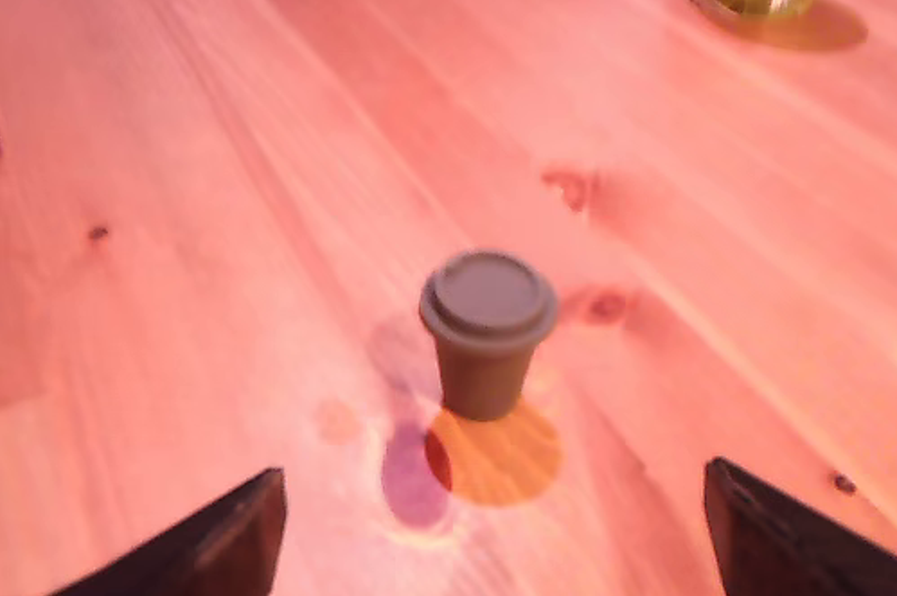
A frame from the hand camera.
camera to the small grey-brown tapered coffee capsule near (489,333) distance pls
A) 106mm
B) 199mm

B) 199mm

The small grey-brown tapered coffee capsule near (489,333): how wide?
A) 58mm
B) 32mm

B) 32mm

